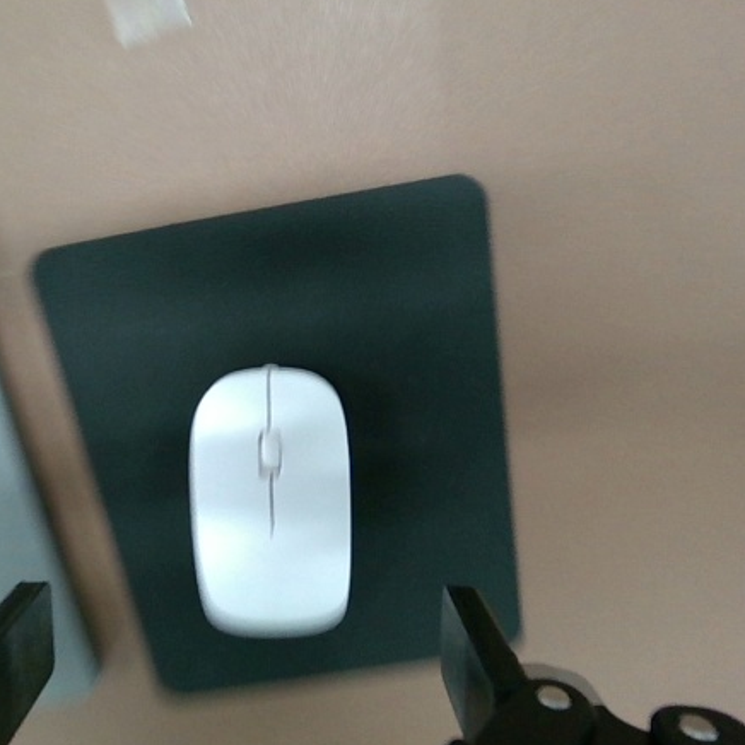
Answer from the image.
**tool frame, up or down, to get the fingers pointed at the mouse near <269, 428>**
Up

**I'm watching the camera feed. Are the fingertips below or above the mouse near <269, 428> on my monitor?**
Below

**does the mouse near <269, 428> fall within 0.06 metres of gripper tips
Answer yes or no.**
No

